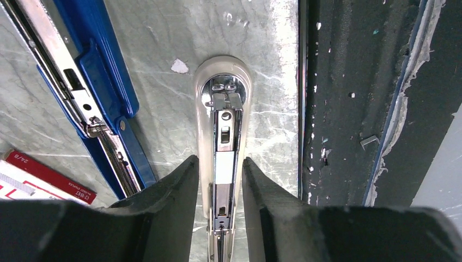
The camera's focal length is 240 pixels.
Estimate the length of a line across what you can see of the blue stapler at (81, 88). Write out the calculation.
Physical size ≈ 3.8 cm
Opposite edges: (58, 102), (124, 64)
Apparent size = sqrt((124 - 58)^2 + (102 - 64)^2) = 76 px
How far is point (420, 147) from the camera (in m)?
0.20
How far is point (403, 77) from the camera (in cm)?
15.9
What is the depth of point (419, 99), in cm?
17.0
